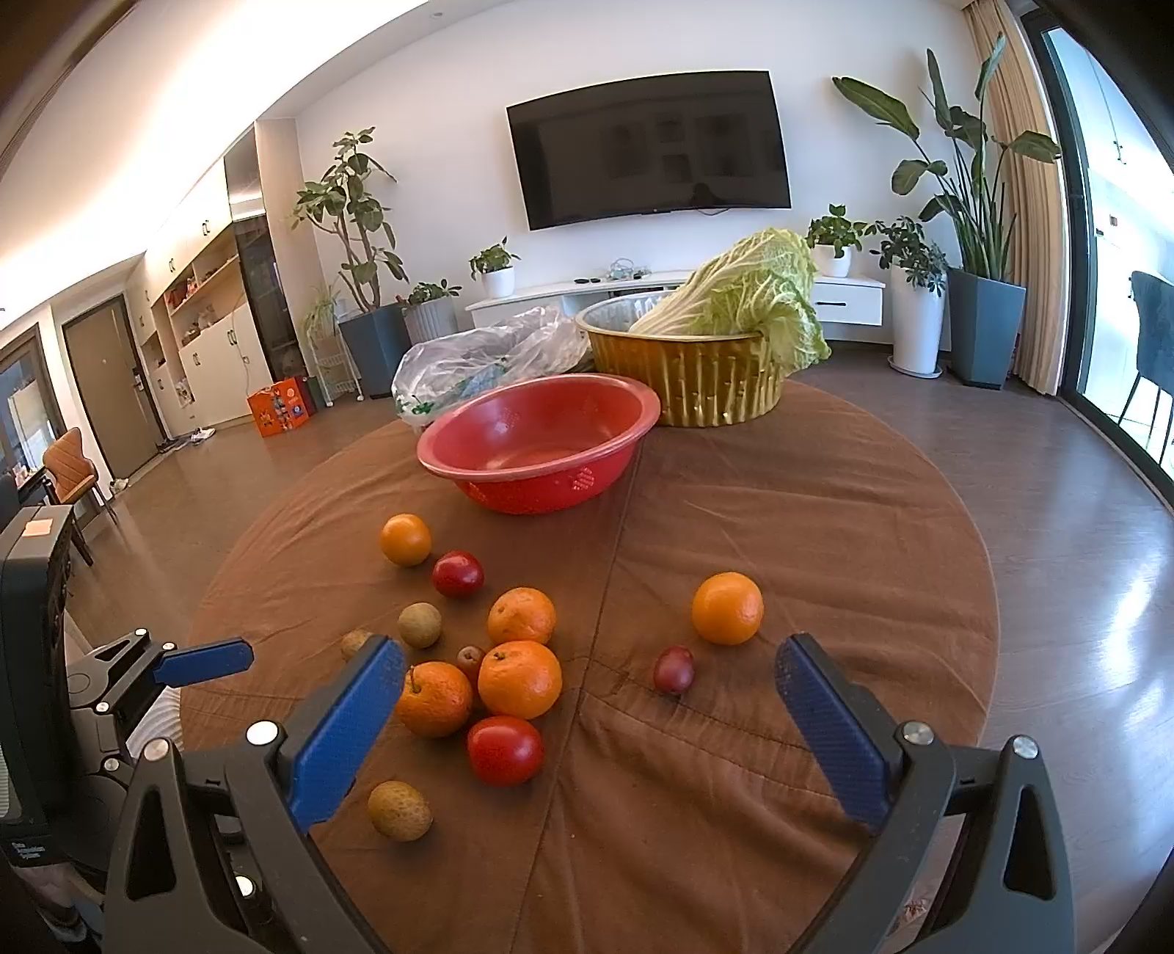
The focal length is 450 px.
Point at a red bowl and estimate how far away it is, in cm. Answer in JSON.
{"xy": [544, 445], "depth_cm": 42.0}
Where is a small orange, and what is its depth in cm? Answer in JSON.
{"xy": [727, 604], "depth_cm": 19.9}
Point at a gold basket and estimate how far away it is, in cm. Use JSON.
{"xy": [715, 379], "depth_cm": 38.4}
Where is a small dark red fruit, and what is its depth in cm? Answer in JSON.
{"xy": [674, 664], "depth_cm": 19.1}
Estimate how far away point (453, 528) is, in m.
0.34
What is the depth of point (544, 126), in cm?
166.3
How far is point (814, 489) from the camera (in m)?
0.31
